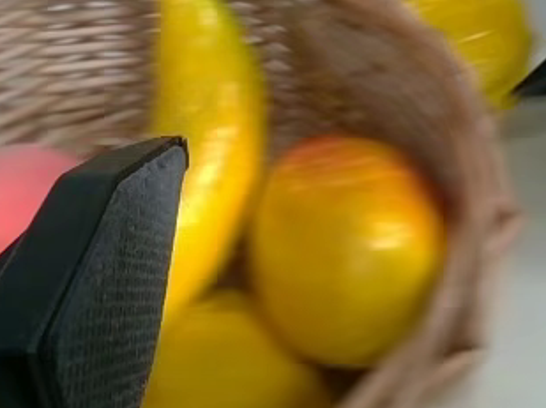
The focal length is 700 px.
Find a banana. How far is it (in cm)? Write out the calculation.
Position in the image: (211, 101)
Edge pixels: (152, 119), (265, 108)
Size in pixels = √((265 - 152)² + (119 - 108)²) = 114 px
Physical size ≈ 3.4 cm
Distance from the camera = focal length × physical size / size in pixels = 700 × 3.4 / 114 = 20.9 cm
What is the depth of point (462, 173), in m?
0.166
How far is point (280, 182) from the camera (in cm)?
18.5
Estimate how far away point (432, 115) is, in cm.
18.9
